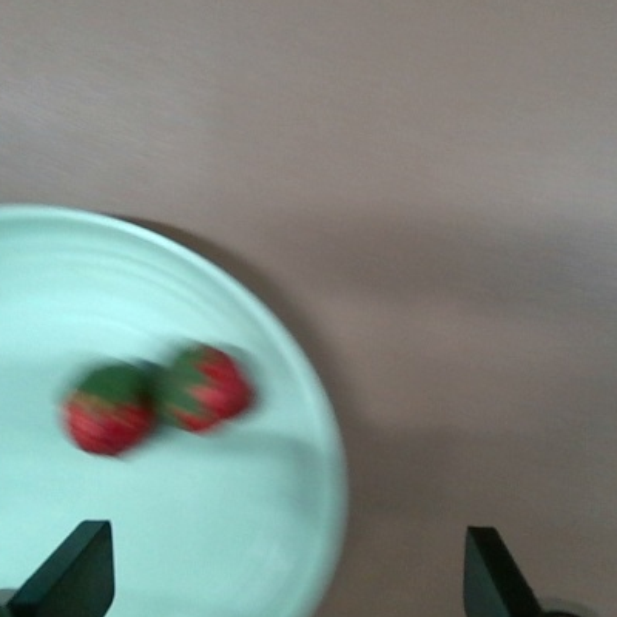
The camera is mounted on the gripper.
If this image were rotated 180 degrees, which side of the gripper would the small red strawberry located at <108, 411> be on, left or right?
Right.

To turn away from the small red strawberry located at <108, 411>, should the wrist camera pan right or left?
Right.

